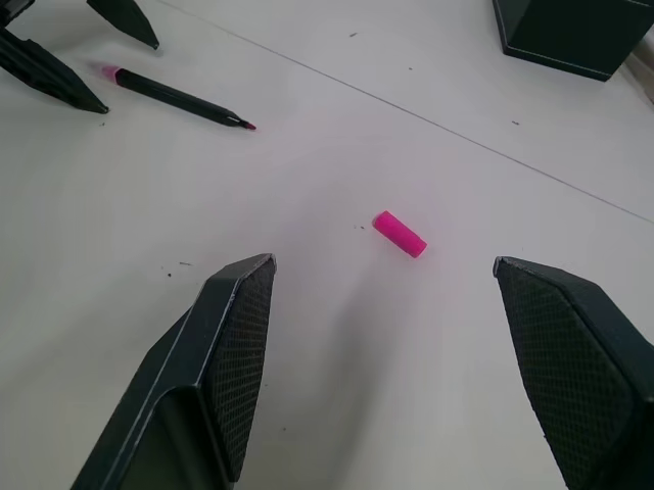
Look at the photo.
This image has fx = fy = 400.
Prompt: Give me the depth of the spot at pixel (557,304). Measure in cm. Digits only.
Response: 7.2

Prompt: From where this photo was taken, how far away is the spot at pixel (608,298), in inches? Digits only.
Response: 2.7

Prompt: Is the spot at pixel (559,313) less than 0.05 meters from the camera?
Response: Nope.

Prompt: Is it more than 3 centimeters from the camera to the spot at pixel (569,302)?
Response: Yep.

